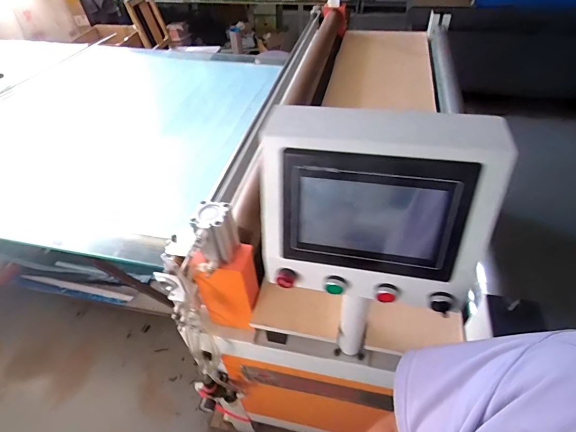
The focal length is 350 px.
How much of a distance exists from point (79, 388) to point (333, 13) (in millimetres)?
1835

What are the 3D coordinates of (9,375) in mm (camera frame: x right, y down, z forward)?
(-1097, 630, 1389)

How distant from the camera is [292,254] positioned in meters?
0.448

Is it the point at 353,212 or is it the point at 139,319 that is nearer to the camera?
the point at 353,212

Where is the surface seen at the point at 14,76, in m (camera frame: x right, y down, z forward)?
(-1.304, -0.666, 1.680)

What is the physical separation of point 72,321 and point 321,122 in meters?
1.597

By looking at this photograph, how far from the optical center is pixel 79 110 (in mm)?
1572

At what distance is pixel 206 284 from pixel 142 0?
2.418 m

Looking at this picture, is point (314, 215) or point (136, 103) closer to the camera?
point (314, 215)

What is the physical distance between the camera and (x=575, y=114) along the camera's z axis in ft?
5.742

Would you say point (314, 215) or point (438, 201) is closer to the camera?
point (438, 201)

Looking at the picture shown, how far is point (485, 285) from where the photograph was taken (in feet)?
2.042

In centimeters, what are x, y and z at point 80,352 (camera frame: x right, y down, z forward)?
(-86.1, 56.7, 146.3)

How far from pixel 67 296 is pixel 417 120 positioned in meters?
1.725

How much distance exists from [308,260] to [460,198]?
18.8 centimetres

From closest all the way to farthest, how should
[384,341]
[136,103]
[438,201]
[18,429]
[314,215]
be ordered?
[438,201] < [314,215] < [384,341] < [18,429] < [136,103]

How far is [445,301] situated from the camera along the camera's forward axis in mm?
422

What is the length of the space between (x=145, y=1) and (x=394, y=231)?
2.659 metres

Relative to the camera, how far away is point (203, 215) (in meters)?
0.557

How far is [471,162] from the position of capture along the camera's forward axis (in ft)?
1.130

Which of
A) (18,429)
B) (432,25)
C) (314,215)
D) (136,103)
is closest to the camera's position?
(314,215)

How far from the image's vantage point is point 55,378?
140.1cm

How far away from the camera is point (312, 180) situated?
391mm
